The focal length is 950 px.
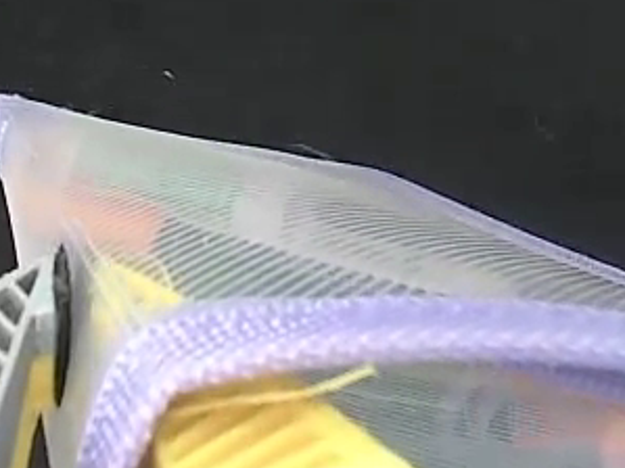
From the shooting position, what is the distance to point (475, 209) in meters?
0.32

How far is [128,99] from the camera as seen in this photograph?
0.28 meters

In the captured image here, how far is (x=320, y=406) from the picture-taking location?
0.353 feet

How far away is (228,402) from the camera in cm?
10.7

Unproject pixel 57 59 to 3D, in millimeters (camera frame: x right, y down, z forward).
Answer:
(-77, -53, 279)

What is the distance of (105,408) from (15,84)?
19.4 centimetres

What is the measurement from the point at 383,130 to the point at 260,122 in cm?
4.1

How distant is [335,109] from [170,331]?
0.21m

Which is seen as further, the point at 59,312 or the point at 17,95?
the point at 17,95

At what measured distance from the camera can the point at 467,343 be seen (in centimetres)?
12.3

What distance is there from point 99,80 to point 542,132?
5.89 inches

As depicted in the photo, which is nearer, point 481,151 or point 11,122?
point 11,122

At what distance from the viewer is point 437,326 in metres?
0.13

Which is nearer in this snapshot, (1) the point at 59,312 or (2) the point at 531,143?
(1) the point at 59,312

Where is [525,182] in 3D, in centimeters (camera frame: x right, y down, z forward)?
(7.0, -1.8, 32.9)

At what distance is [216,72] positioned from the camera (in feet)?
0.97

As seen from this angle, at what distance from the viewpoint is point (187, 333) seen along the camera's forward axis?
4.30 inches

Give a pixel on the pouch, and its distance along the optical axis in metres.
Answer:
[467,347], 0.124 metres
